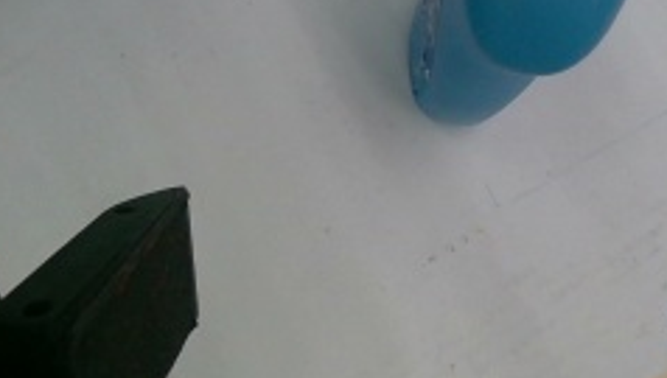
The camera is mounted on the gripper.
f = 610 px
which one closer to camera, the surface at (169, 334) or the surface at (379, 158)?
the surface at (169, 334)
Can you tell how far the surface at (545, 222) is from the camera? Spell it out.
three hundred nineteen millimetres
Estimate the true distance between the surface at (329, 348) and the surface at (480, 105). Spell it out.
one hundred fifty millimetres
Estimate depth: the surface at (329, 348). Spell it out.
three hundred twenty millimetres
